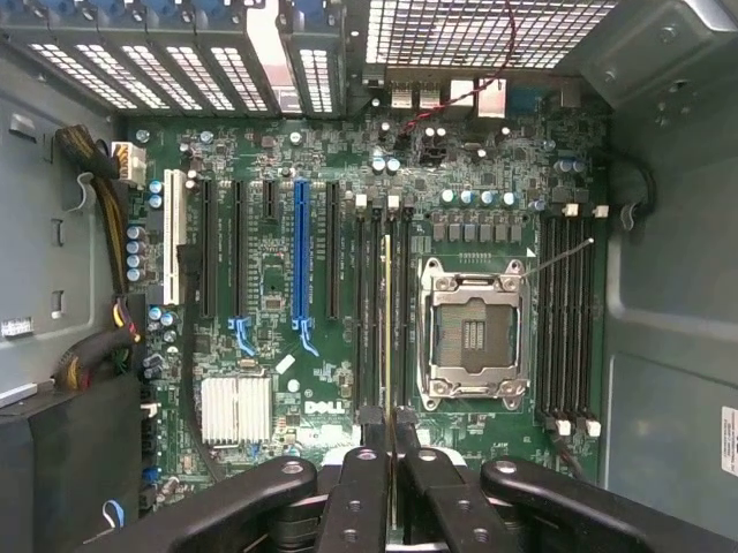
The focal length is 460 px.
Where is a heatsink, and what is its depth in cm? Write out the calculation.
Location: (235, 409)
Edges: (202, 410), (271, 410)
Apparent span = 271 - 202 = 69 px
Real span ≈ 4.5 cm
Distance = focal length × real span / apparent span = 460 × 4.5 / 69 = 30.0 cm
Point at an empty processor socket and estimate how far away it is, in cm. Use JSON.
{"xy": [473, 335], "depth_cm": 30.7}
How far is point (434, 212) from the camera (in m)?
0.306
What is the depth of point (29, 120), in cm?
21.7
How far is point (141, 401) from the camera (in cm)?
30.0
